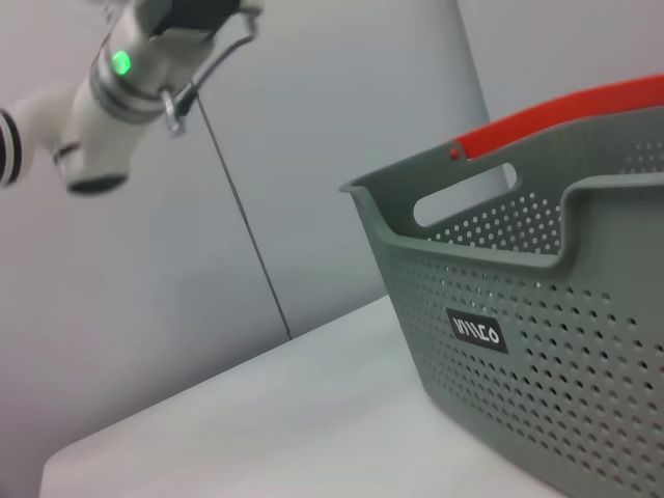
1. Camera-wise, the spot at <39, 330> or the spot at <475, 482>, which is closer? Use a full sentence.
Of the spot at <39, 330> and the spot at <475, 482>, the lower depth value goes to the spot at <475, 482>.
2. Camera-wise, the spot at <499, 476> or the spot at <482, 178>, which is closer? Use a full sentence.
Of the spot at <499, 476> and the spot at <482, 178>, the lower depth value goes to the spot at <499, 476>.
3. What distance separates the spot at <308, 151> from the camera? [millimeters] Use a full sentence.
The depth of the spot at <308, 151> is 832 mm.
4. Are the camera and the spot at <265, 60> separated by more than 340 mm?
Yes
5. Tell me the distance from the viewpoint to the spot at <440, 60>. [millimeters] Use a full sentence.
From the viewpoint of this photo, the spot at <440, 60> is 861 mm away.
